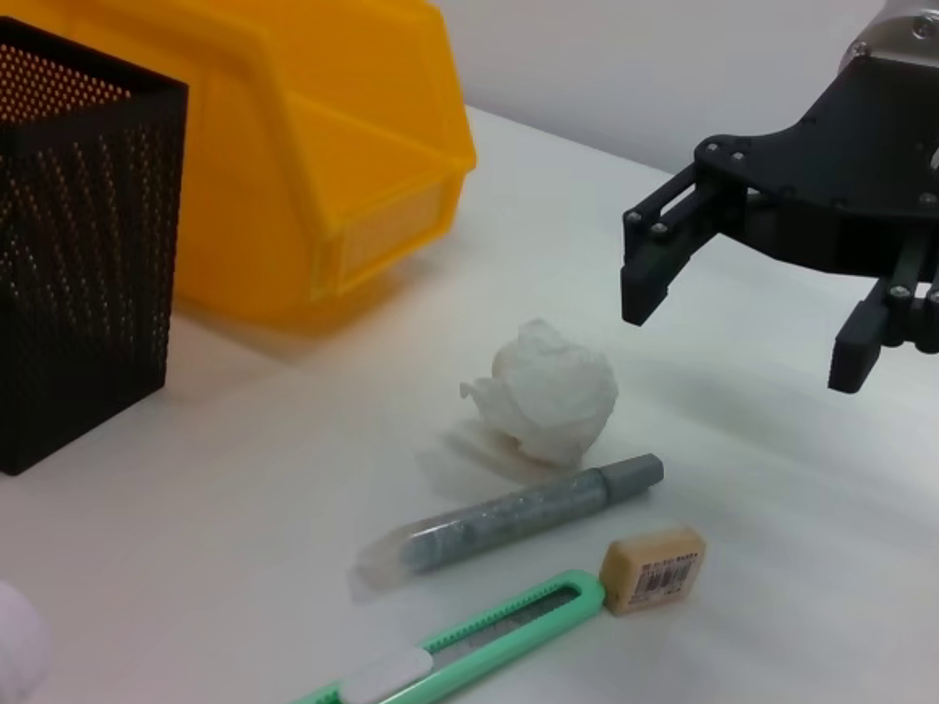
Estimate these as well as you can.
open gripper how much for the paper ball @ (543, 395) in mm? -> 48
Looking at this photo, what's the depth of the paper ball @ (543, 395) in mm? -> 348
